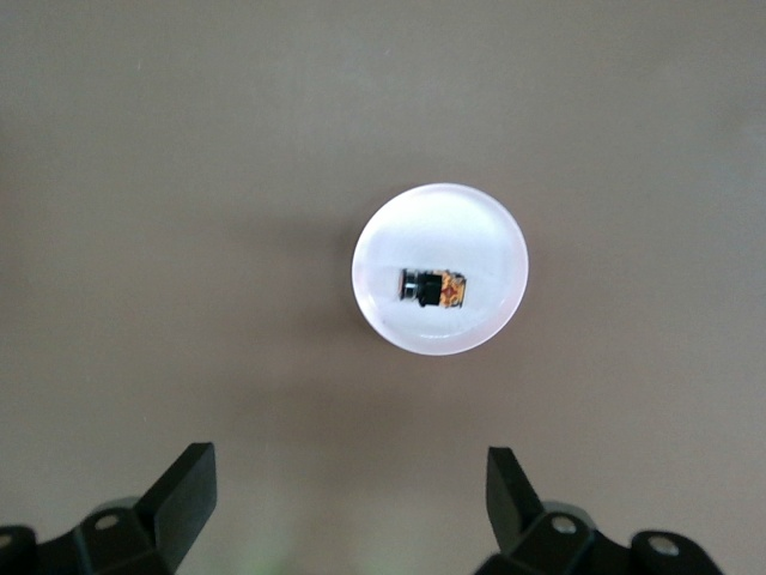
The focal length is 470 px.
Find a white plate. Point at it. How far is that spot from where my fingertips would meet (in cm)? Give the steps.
Where the fingertips would meet: pixel (355, 458), depth ≈ 16.4 cm
White plate: pixel (437, 227), depth ≈ 48.1 cm
Ahead = object depth - fingertip depth = 48.1 - 16.4 = 31.7 cm
Right of the fingertips ≈ 6.4 cm
Down from the fingertips ≈ -12.4 cm
Total distance = sqrt(ahead^2 + right^2 + down^2) = sqrt(31.7^2 + 6.4^2 + (-12.4)^2) = 34.6 cm
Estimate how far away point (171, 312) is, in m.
0.505
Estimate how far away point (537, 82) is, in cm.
45.3
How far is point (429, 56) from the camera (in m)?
0.445
